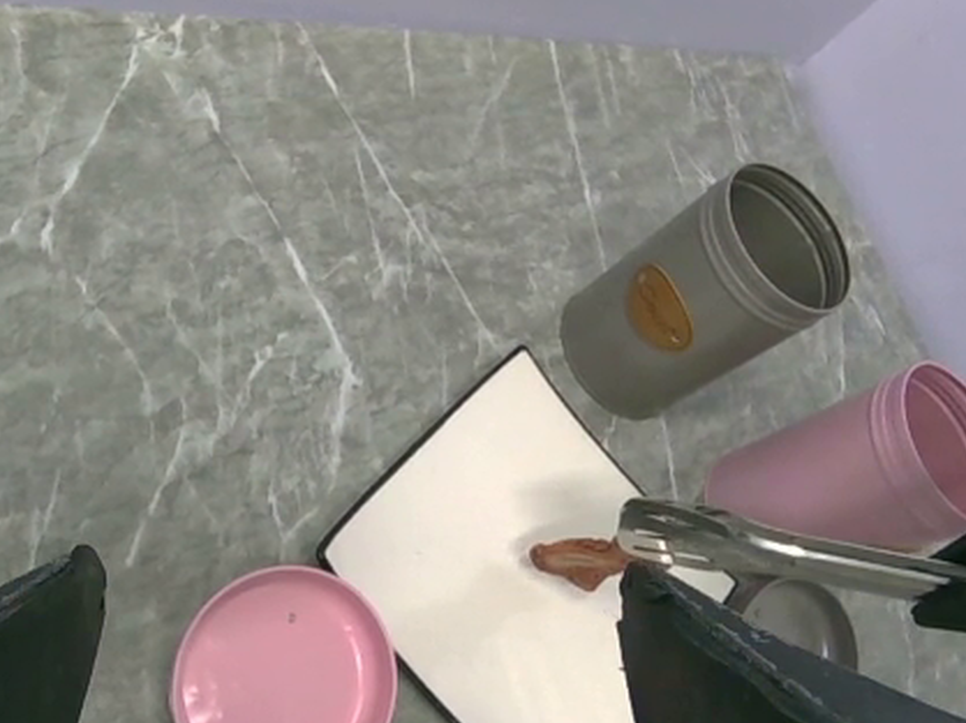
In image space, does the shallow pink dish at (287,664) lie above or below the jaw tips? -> Below
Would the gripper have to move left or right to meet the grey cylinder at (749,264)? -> Right
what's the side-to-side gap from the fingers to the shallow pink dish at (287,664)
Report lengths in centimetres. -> 4.9 cm to the left
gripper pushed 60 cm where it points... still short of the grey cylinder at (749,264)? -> No
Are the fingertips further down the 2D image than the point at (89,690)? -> No
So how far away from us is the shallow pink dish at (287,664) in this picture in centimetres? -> 45.0 cm
